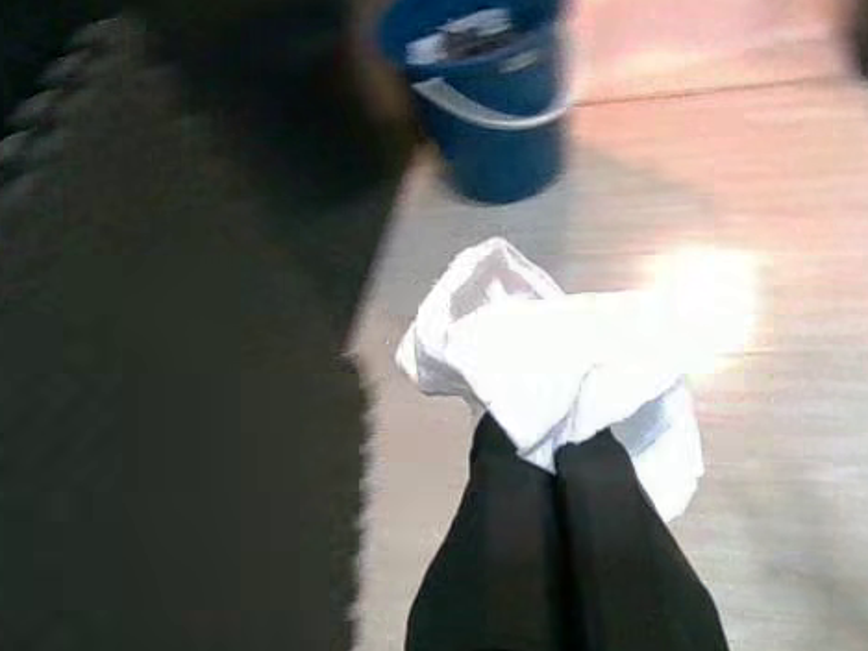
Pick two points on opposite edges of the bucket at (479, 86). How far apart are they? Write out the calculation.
Actual size ≈ 21.7 cm
Opposite edges: (420, 116), (559, 47)
Apparent size = √((559 − 420)² + (116 − 47)²) = 155 px
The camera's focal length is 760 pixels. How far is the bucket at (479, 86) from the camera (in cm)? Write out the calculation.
Depth = focal length × actual size ÷ apparent size = 760 × 21.7 ÷ 155 = 106.4 cm
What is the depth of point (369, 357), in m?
1.067
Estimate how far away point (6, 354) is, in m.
0.451
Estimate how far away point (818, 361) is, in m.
0.923
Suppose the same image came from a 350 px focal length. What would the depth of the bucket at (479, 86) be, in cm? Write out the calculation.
Depth = focal length × actual size ÷ apparent size = 350 × 21.7 ÷ 155 = 49.0 cm
